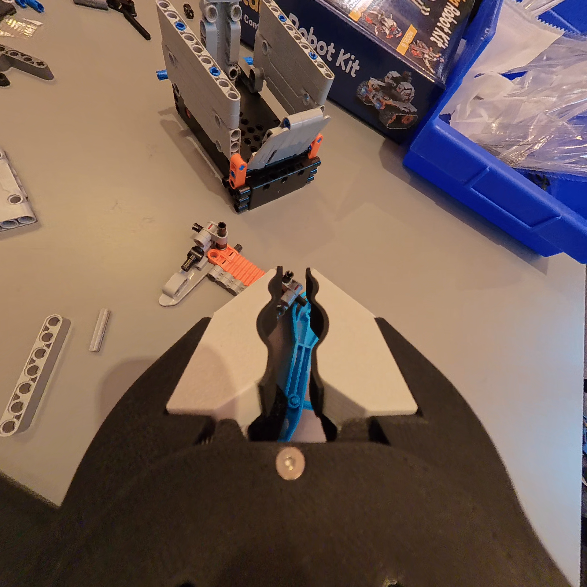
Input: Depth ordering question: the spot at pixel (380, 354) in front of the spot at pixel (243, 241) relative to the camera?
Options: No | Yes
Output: Yes
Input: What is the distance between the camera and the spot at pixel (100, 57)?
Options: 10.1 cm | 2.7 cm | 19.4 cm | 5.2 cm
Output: 19.4 cm
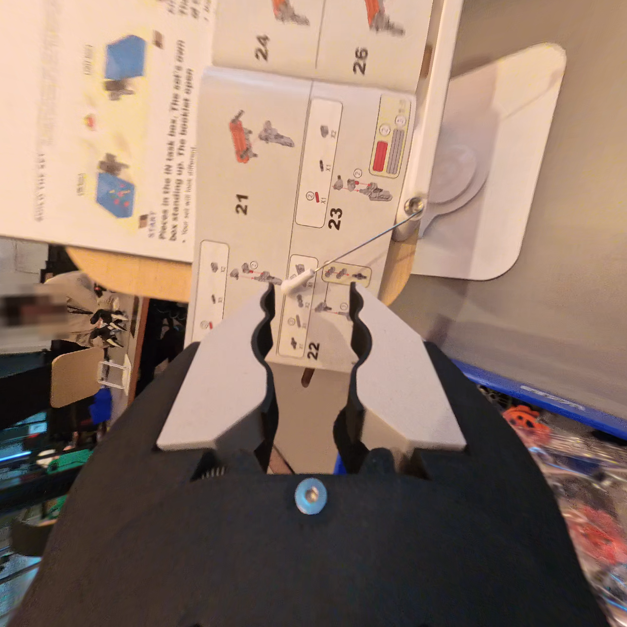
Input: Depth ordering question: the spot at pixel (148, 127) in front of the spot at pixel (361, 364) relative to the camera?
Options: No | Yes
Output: No
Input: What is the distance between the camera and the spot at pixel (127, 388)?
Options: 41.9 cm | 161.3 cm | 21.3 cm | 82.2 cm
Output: 161.3 cm
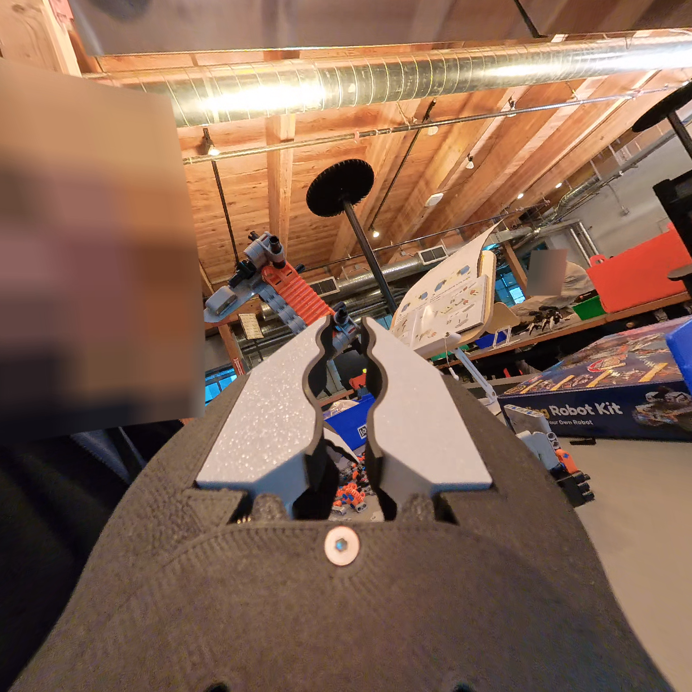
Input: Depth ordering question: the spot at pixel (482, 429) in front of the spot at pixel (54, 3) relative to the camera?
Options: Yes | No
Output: Yes
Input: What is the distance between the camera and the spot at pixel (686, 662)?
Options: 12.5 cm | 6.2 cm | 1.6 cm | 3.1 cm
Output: 12.5 cm
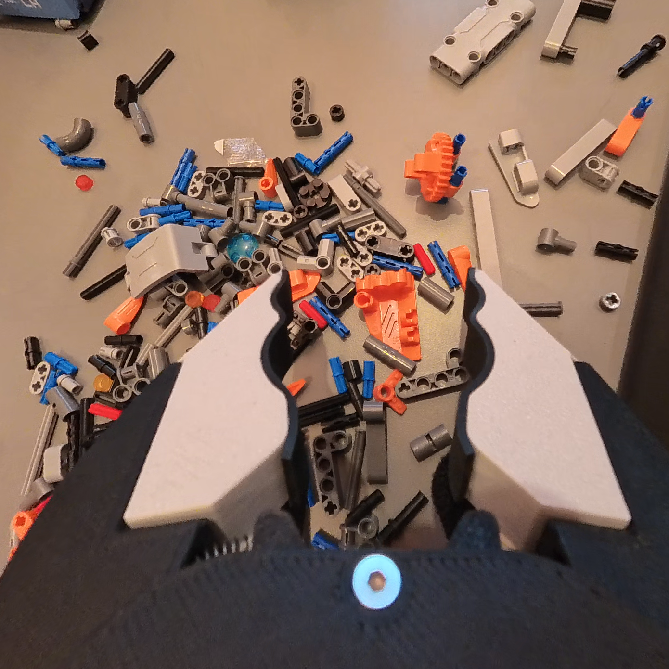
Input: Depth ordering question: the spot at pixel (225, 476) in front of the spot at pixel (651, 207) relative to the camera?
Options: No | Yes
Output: Yes
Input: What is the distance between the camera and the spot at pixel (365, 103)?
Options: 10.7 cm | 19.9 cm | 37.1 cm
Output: 19.9 cm
